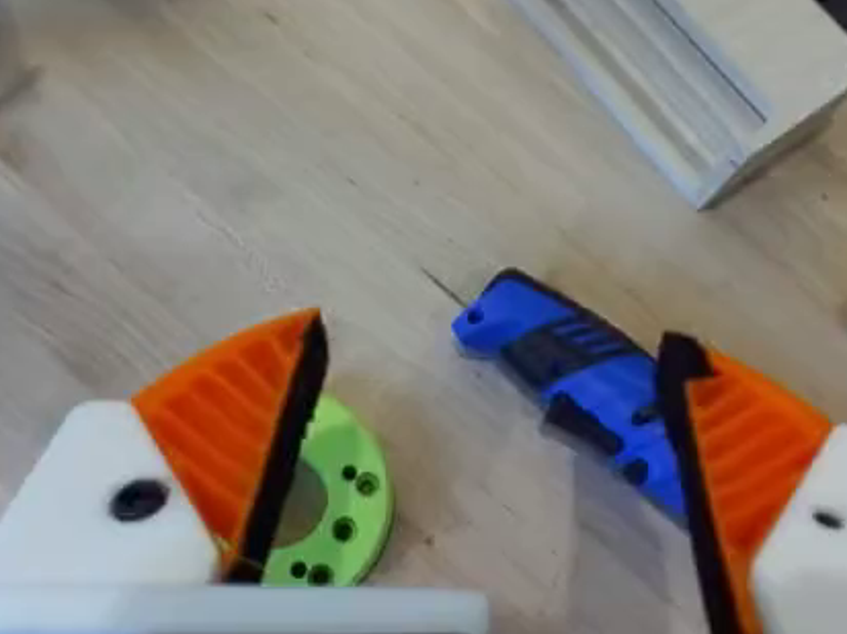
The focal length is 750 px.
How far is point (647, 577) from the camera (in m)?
0.326
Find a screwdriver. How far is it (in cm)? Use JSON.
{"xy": [581, 376], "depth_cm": 31.4}
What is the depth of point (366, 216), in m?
0.365
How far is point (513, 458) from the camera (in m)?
0.335
